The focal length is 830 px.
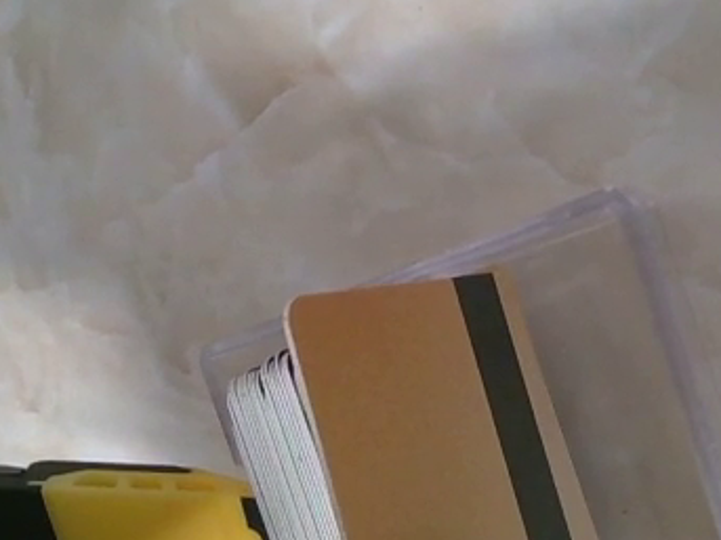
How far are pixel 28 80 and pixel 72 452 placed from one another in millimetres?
122

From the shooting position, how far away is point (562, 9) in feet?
0.498

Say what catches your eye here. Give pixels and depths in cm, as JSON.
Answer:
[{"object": "tan card", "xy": [415, 412], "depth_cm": 9.6}]

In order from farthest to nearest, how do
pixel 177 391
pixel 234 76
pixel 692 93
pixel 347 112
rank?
pixel 177 391 → pixel 234 76 → pixel 347 112 → pixel 692 93

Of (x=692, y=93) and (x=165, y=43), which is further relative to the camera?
(x=165, y=43)

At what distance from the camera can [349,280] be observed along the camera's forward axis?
19.6 cm

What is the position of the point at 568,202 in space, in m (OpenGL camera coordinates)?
(0.040, 0.013, -0.157)

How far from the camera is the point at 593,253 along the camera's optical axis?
0.156 metres

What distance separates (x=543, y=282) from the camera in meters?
0.164

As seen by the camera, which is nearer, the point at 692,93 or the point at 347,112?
the point at 692,93

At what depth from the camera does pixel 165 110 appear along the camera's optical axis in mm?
226

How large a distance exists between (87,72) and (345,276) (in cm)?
10.5

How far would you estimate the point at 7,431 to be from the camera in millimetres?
310

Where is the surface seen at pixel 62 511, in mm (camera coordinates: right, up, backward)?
(-69, -56, -196)

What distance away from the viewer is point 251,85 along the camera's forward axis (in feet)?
0.672

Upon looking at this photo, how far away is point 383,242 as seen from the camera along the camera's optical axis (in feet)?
0.615

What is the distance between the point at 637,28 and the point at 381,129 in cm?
6.0

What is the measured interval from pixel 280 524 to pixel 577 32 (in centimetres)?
10.3
